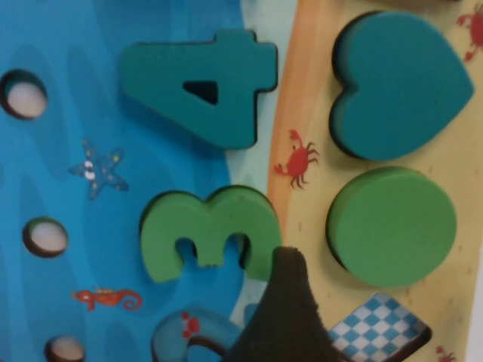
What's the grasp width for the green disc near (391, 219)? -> Probably around 3.5 cm.
